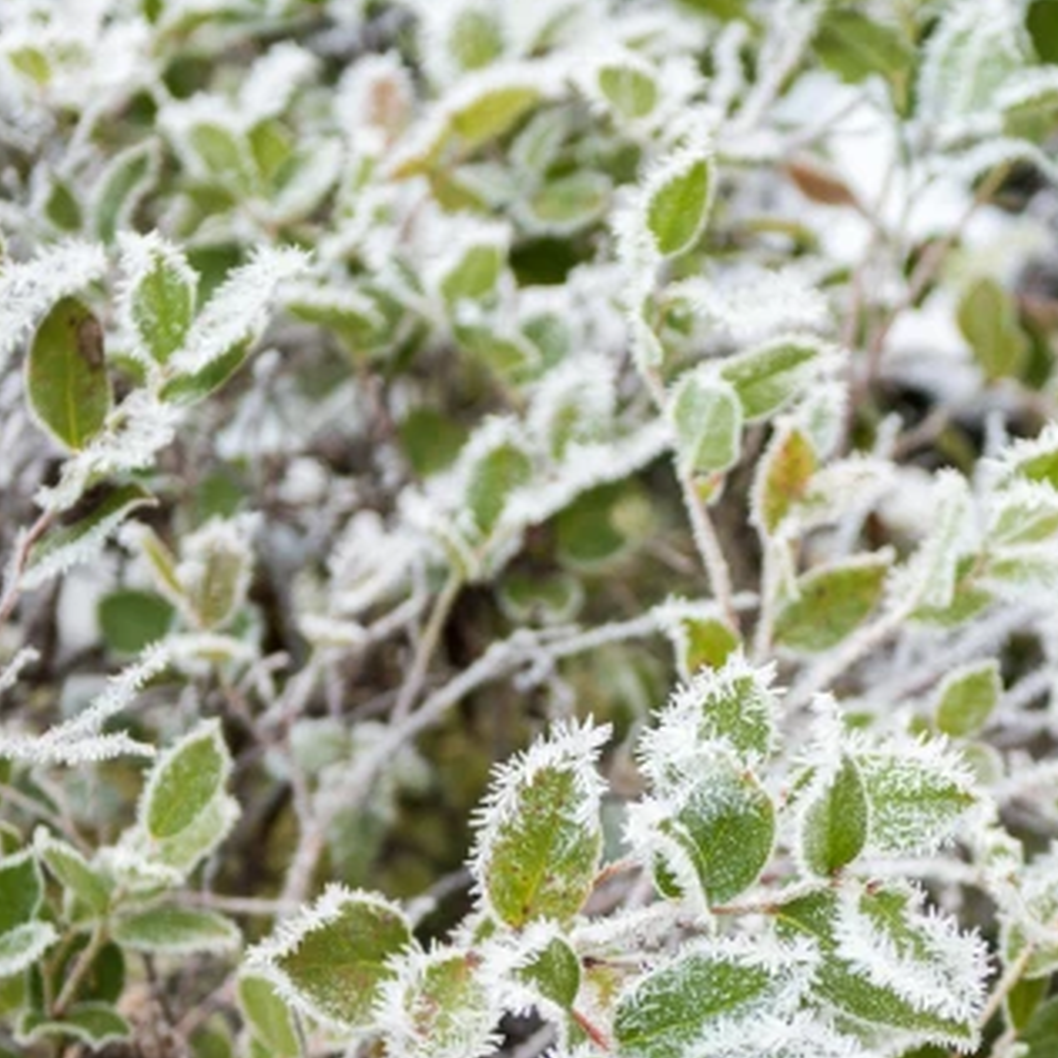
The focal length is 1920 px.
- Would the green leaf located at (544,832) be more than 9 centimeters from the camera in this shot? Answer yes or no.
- yes
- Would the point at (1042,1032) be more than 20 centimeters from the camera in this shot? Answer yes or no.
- yes
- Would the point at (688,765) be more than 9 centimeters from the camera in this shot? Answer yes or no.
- yes
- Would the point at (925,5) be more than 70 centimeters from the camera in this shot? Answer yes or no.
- no
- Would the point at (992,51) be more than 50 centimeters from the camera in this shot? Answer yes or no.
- no
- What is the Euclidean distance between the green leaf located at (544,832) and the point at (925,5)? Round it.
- roughly 20 centimeters
